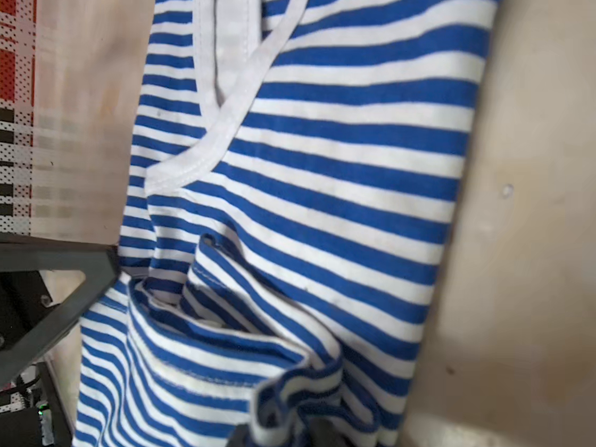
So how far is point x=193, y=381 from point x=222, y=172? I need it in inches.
2.8

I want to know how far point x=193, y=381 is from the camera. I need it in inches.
4.4

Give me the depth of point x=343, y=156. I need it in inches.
3.9

